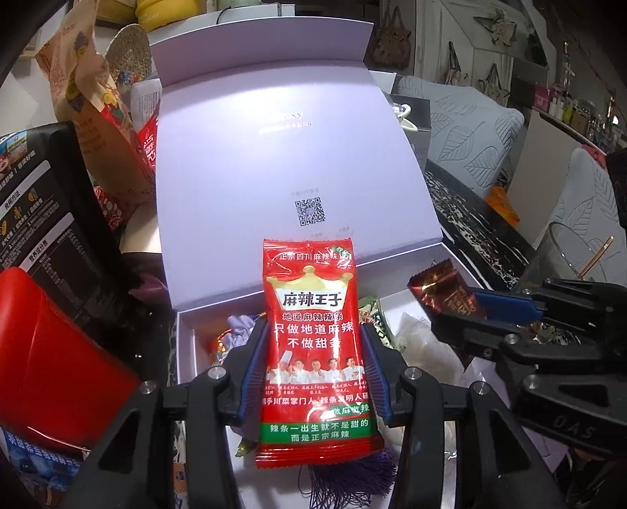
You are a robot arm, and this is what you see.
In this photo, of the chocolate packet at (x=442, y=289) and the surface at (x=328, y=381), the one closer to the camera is the surface at (x=328, y=381).
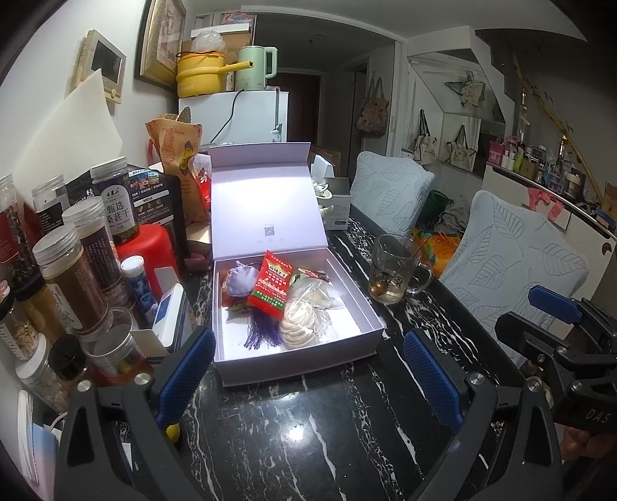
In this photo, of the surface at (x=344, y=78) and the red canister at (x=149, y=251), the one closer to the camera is the red canister at (x=149, y=251).
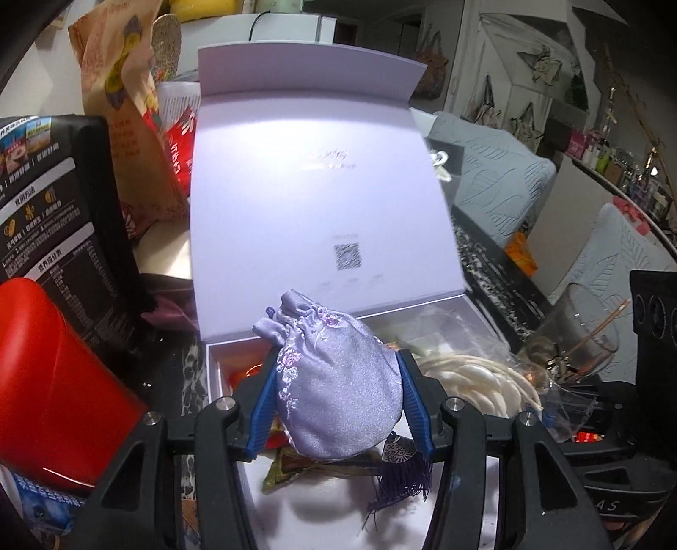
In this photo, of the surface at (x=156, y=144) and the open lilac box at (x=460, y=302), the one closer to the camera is the surface at (x=156, y=144).
